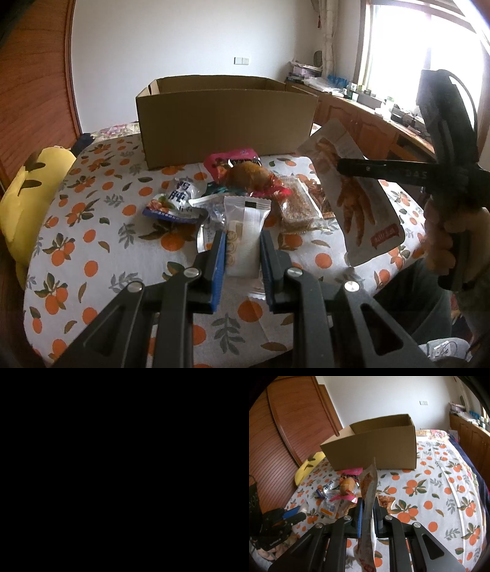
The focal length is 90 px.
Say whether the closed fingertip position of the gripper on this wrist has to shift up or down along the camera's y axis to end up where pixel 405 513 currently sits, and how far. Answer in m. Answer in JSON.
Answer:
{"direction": "down", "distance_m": 0.037}

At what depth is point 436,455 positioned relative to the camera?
249mm

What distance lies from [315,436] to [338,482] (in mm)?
864

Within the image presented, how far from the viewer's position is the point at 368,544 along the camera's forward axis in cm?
7.7

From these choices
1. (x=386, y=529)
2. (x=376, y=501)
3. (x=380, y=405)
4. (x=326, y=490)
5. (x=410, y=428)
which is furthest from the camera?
(x=380, y=405)

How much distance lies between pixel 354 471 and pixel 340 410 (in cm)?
226.4

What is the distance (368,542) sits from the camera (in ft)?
0.26

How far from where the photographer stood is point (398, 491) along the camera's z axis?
205 mm

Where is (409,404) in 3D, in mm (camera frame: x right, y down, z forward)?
(835, -1404, 1286)

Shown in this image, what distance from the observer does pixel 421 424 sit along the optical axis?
1.48m

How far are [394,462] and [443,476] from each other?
0.481ft

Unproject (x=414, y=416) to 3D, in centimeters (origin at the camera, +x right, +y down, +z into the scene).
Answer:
(95.8, -121.1, 142.9)

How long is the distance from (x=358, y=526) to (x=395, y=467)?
8.49 inches

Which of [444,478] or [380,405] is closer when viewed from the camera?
[444,478]

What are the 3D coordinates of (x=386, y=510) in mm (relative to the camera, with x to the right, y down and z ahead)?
(20, 36, 91)

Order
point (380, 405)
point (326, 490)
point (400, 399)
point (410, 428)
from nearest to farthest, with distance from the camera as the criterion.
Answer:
1. point (410, 428)
2. point (326, 490)
3. point (400, 399)
4. point (380, 405)

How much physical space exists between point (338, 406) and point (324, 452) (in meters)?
2.18

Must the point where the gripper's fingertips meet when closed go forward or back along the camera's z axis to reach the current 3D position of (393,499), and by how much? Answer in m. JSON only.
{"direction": "forward", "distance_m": 0.052}

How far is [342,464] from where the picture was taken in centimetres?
32.1

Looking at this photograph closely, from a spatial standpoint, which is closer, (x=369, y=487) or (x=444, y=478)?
(x=369, y=487)

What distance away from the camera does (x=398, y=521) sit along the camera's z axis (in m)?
0.07

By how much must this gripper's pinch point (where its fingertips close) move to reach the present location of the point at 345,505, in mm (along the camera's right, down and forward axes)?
(-56, 39, 93)

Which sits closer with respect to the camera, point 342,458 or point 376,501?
point 376,501

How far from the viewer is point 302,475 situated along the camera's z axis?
0.58 metres

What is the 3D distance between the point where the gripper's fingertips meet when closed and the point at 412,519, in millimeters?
97

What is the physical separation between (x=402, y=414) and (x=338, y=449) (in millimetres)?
305

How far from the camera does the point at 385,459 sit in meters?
0.25
